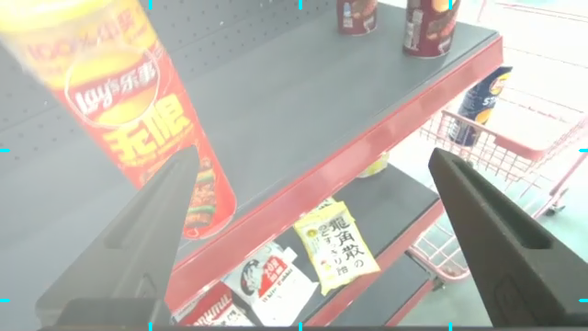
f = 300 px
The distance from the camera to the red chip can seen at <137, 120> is 19.2 cm.
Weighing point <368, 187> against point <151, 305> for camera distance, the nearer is point <151, 305>.
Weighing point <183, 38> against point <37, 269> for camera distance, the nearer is point <37, 269>.
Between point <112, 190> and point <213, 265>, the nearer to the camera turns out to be point <213, 265>.
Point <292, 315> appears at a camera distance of 60.2 cm.
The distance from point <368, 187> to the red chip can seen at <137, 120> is 67.1 cm.
